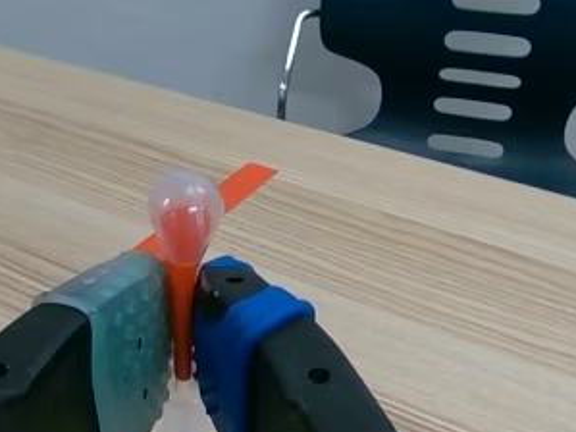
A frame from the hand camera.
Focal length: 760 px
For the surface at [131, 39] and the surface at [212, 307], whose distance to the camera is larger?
the surface at [131, 39]
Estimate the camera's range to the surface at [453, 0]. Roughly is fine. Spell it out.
one hundred one centimetres
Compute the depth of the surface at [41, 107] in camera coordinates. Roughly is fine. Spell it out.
forty-nine centimetres
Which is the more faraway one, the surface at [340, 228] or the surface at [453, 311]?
the surface at [340, 228]
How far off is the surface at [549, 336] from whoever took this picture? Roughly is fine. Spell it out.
thirty-two centimetres
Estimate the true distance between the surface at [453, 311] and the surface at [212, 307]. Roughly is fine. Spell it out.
twenty-four centimetres
